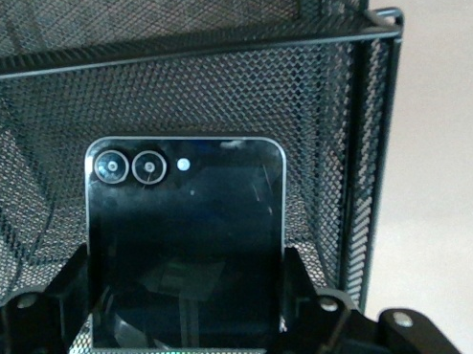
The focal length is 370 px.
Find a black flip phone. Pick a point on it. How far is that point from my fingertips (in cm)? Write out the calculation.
Where the fingertips would meet: at (191, 260), depth ≈ 16.4 cm
Black flip phone: at (185, 210), depth ≈ 14.4 cm
Forward = object depth - fingertip depth = 14.4 - 16.4 = -2.0 cm
Right of the fingertips ≈ -0.1 cm
Down from the fingertips ≈ -2.7 cm
Straight-line distance = √(forward² + right² + down²) = √((-2.0)² + (-0.1)² + (-2.7)²) = 3.4 cm
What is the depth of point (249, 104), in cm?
29.9
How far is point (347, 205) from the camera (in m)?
0.186
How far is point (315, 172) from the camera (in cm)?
26.4
